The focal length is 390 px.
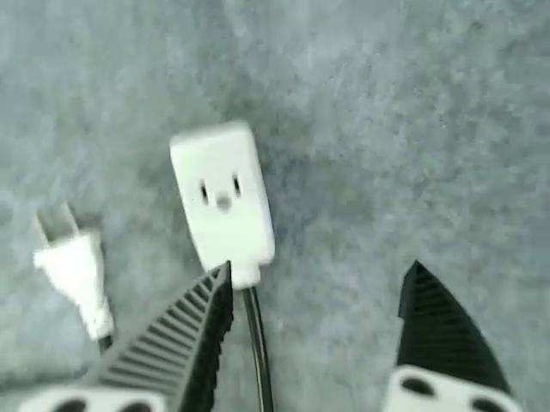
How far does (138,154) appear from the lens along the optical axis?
0.157 m

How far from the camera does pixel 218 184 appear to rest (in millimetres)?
139

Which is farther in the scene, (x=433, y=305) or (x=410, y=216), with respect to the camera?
(x=410, y=216)

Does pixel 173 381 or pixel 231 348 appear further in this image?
pixel 231 348

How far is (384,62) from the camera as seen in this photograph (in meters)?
0.155

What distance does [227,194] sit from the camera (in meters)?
0.140

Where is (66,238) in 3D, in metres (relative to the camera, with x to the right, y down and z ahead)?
(-0.083, 0.013, 0.157)

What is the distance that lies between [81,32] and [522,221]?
19.2cm

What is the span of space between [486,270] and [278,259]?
0.081 metres

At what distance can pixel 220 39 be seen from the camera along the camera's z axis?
0.514 ft

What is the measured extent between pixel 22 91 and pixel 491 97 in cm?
18.9

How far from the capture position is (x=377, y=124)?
15.4 cm

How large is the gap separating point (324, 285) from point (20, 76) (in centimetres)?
15.0

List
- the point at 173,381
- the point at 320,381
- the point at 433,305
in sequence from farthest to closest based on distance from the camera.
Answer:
the point at 320,381 → the point at 433,305 → the point at 173,381

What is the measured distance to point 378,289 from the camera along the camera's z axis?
0.152 metres

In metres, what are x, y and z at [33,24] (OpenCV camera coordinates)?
(-0.099, -0.075, 0.159)

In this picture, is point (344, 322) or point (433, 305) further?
point (344, 322)

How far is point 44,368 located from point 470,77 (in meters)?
0.206

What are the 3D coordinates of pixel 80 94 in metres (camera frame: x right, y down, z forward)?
(-0.079, -0.045, 0.158)

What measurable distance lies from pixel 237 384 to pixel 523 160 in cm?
14.2

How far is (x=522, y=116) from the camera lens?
0.153m

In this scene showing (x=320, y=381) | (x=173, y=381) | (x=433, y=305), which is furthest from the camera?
(x=320, y=381)

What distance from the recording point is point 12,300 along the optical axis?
0.516ft
